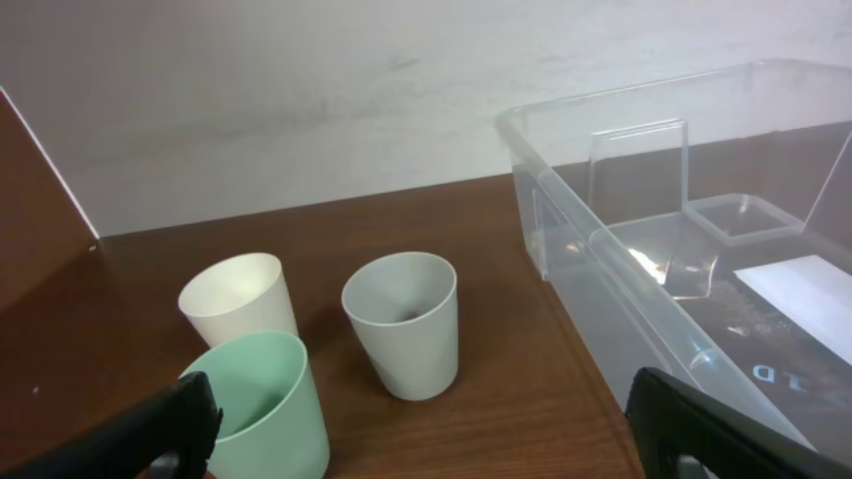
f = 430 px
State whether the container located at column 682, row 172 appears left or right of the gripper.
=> right
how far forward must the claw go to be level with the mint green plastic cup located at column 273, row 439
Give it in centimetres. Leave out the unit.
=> 7.7
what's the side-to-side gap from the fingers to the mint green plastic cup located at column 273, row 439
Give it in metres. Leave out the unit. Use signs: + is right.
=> -0.076
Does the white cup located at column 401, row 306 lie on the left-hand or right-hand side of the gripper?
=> left
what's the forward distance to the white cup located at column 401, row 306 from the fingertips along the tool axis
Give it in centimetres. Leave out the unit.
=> 20.5
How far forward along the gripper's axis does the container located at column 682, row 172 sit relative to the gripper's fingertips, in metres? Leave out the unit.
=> 0.346
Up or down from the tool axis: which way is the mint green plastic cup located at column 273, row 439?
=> down
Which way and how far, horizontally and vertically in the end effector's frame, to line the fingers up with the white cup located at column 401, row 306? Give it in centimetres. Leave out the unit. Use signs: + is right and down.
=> (-2.0, 11.9)
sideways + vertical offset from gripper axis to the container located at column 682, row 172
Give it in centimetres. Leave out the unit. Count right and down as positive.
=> (25.4, 5.5)
